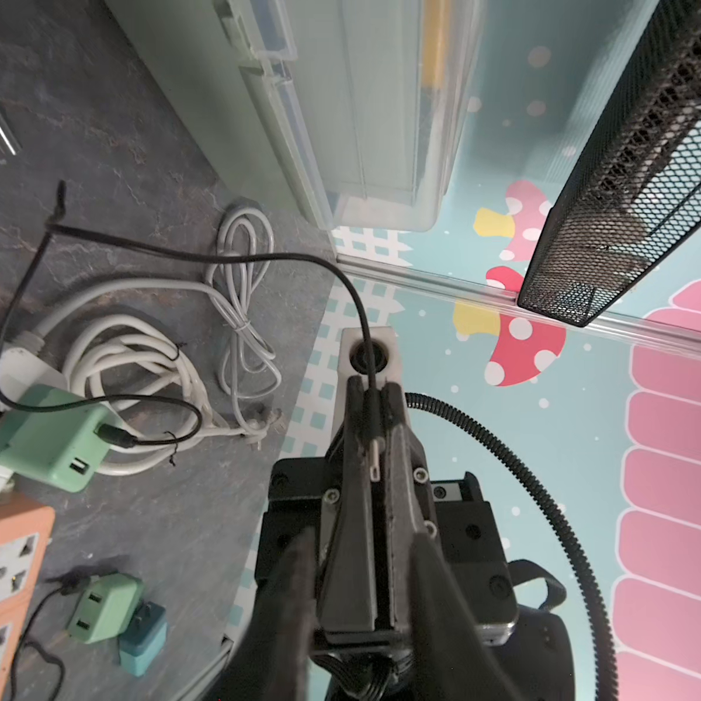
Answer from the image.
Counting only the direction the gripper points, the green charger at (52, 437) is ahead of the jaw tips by 3.6 in.
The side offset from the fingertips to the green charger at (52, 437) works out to 6.0 in left.
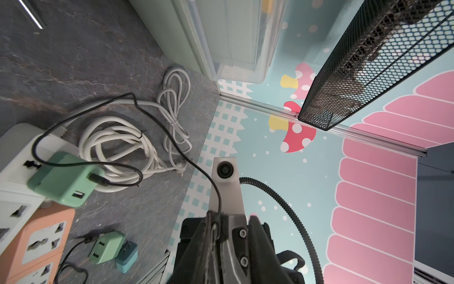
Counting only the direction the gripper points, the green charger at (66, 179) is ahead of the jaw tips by 2.3 in.
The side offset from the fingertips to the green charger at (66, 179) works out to 6.3 in left.
